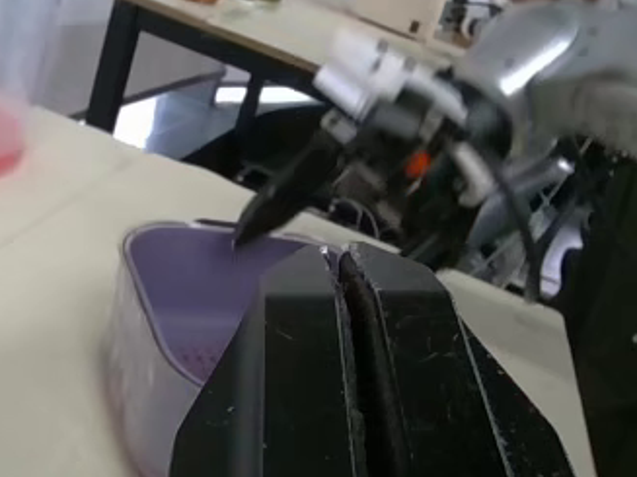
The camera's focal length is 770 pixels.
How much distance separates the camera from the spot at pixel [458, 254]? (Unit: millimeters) roughly 369 mm
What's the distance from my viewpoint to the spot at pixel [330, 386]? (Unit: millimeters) roughly 67 mm
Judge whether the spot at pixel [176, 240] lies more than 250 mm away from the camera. yes
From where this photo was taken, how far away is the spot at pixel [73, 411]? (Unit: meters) roughly 0.366 m
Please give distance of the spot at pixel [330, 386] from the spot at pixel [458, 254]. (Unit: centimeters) roughly 30.9 cm
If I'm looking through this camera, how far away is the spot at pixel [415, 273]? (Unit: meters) roughly 0.081 m
